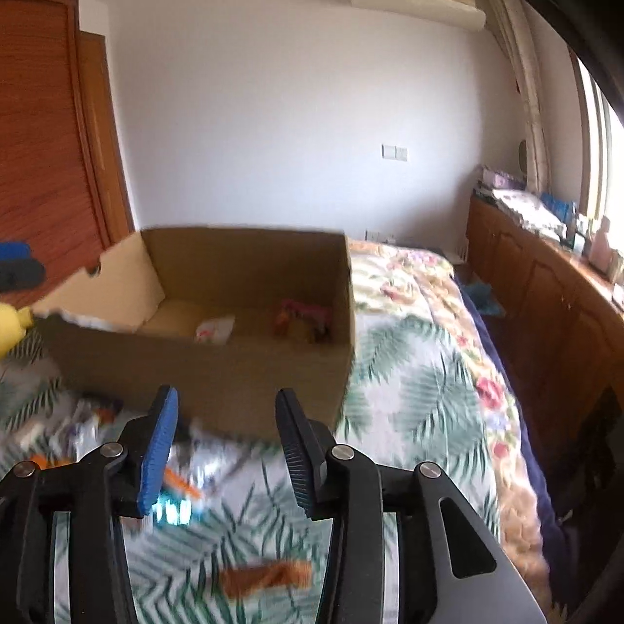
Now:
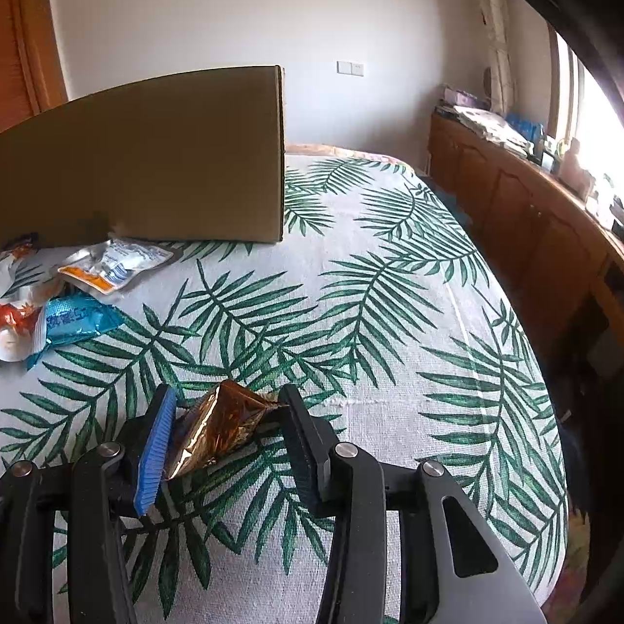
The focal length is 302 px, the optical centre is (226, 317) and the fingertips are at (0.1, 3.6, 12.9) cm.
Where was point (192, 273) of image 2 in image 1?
[258, 475]
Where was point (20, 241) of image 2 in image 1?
[102, 399]
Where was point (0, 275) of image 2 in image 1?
[87, 438]
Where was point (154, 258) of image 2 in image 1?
[228, 460]
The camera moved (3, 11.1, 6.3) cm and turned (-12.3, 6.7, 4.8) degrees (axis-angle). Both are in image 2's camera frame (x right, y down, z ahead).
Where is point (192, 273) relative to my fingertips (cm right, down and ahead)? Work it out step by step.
Match in image 1: (258, 475)
Lens distortion: too large to triangulate
Depth by eye ≈ 19.3 cm
Right of the camera = (x - centre x) × depth / focal length = (192 - 226) × 19.3 / 302 = -2.2 cm
Down from the camera = (y - centre y) × depth / focal length = (273 - 317) × 19.3 / 302 = -2.8 cm
From the fingertips = (right, down, depth) - fingertips = (-2.2, -2.8, 19.3) - (0.1, 3.6, 12.9) = (-2.3, -6.4, 6.4) cm
Between the fingers? no
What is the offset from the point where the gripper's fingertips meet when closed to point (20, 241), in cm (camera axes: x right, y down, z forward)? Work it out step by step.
Match in image 1: (102, 399)
Lens distortion: too large to triangulate
Depth by eye ≈ 23.0 cm
Right of the camera ≈ -19.5 cm
Down from the camera ≈ -7.2 cm
From the fingertips = (right, down, depth) - fingertips = (-19.5, -7.2, 23.0) - (0.1, 3.6, 12.9) = (-19.6, -10.8, 10.1) cm
Between the fingers? no
